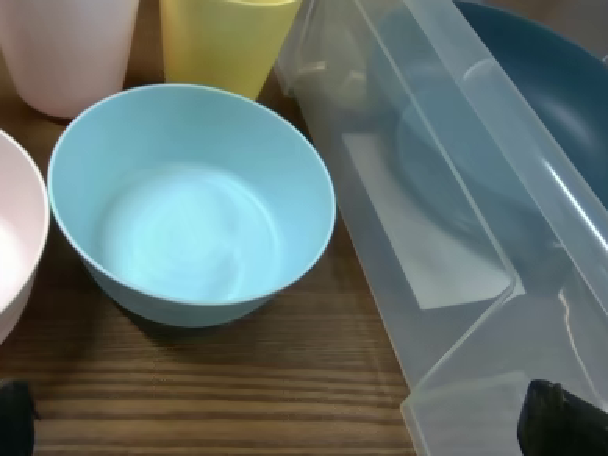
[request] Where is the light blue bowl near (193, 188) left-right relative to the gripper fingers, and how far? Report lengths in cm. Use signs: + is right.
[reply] -4.5
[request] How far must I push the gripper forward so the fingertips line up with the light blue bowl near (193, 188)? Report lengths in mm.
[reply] 177
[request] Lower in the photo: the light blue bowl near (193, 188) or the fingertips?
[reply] the fingertips
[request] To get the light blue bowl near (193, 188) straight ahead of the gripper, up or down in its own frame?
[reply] down
